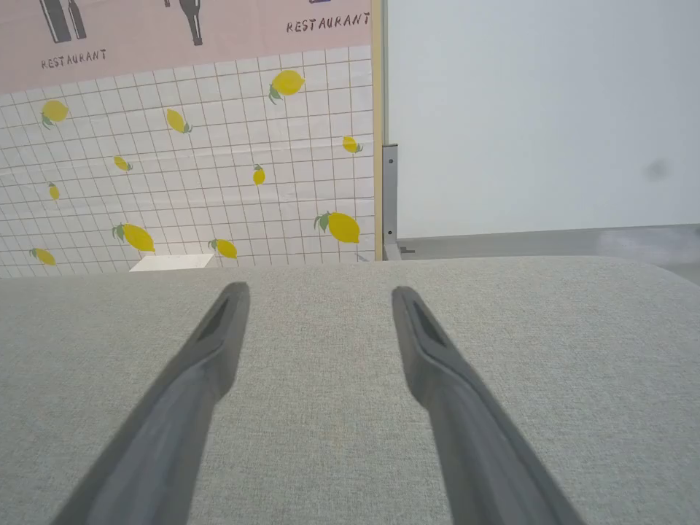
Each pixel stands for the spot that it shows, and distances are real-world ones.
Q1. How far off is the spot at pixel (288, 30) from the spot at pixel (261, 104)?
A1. 16.4 centimetres

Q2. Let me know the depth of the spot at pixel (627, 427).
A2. 25.0 centimetres

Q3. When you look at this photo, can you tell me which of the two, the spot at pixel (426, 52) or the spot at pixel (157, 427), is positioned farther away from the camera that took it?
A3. the spot at pixel (426, 52)

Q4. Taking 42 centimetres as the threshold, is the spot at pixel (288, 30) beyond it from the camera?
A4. yes

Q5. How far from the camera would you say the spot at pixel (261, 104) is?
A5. 81.8 centimetres

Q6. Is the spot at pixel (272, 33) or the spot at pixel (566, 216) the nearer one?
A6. the spot at pixel (272, 33)

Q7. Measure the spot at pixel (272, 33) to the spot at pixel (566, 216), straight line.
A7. 97.5 centimetres

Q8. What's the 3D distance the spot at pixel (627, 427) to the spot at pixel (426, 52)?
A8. 94.0 centimetres

